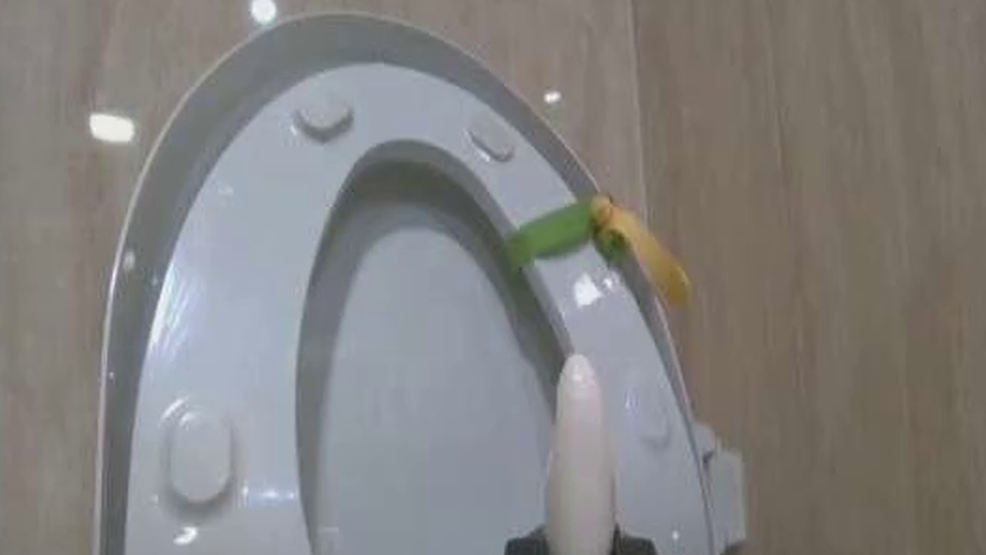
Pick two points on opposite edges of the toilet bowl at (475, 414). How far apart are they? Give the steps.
True size ≈ 37.6 cm
Edges: (102, 410), (689, 417)
Apparent size = √((689 − 102)² + (417 − 410)²) = 587 px
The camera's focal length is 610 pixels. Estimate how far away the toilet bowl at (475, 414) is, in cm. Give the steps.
Depth = focal length × true size / apparent size = 610 × 37.6 / 587 = 39.1 cm
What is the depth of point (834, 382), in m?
0.697
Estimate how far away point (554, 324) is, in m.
0.465
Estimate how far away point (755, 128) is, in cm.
78.9
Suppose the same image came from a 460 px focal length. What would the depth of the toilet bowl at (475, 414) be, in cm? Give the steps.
Depth = focal length × true size / apparent size = 460 × 37.6 / 587 = 29.5 cm
